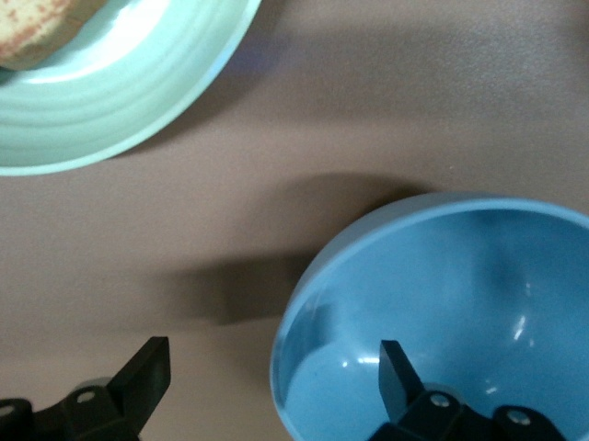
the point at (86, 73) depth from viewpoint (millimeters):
132
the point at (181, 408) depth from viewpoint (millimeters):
206
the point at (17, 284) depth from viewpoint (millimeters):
172
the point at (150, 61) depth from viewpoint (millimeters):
130
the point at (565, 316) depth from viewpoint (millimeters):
146
